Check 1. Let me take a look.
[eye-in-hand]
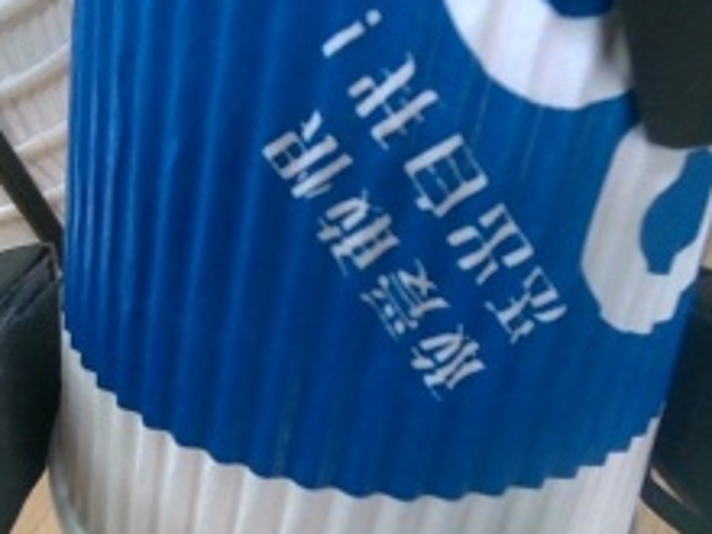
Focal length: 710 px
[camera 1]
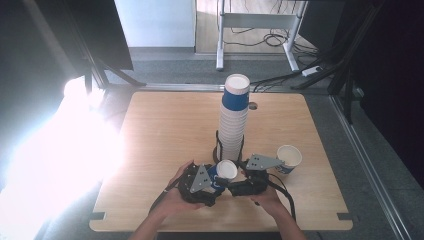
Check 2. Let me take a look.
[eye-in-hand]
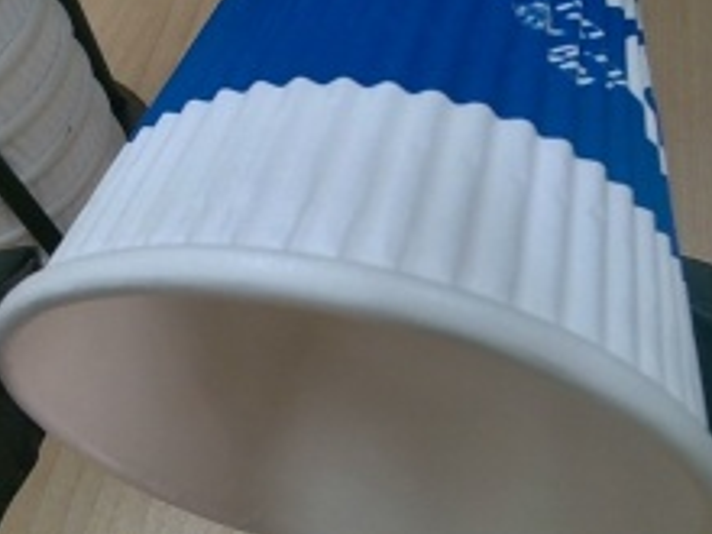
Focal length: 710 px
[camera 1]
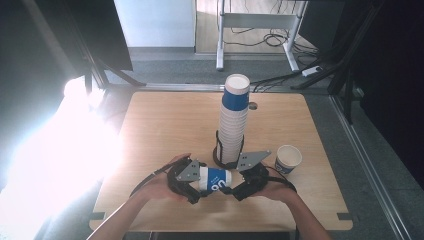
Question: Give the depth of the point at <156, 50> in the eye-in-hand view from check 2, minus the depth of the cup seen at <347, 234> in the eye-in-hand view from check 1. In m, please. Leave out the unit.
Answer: 0.207

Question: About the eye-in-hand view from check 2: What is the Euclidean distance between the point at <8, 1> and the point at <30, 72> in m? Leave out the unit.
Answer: 0.017

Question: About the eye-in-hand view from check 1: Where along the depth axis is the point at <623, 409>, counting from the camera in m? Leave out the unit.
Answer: 0.066

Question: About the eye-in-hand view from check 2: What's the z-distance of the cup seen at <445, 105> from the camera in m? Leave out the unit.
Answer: 0.057

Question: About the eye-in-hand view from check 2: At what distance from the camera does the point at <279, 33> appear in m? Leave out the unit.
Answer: 0.066

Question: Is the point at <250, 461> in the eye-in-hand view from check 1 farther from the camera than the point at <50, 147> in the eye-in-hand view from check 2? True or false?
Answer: false

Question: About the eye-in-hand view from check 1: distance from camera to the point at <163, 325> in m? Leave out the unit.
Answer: 0.062

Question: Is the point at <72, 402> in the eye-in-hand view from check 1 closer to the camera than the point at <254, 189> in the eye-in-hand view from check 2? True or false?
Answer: false

